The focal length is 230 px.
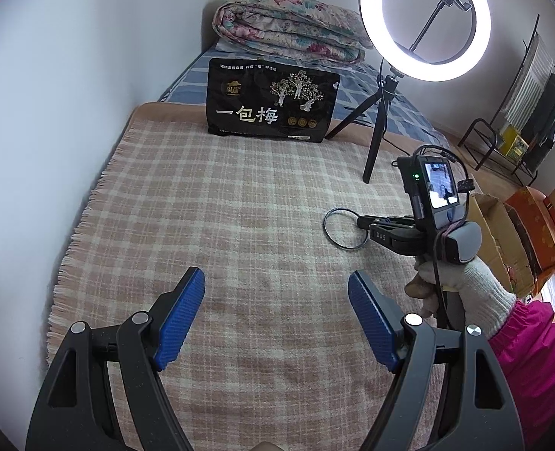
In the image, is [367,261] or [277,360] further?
[367,261]

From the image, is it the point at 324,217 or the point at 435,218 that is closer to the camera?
the point at 435,218

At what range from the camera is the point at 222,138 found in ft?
1.307

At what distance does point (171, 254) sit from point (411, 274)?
1.100ft

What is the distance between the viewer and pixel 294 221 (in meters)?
0.323

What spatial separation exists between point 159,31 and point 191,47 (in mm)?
351

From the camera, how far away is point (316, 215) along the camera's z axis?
0.336 meters

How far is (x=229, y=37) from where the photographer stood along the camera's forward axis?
2.426 feet

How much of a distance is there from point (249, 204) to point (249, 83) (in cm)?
21.2

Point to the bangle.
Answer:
(330,233)

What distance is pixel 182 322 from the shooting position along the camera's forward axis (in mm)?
85

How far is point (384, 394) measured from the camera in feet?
0.668

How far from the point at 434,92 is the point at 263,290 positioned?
6.835 ft

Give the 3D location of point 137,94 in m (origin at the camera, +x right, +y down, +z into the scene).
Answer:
(-0.307, -0.281, 0.381)

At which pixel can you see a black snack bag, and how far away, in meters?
(272, 105), 0.374 meters

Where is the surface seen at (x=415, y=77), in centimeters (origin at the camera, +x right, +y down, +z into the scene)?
(23.8, -24.7, 28.5)

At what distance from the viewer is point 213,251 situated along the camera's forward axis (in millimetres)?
272

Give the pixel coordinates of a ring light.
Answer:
[425, 22]

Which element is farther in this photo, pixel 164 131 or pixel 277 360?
pixel 164 131

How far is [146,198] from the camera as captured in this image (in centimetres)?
29.3
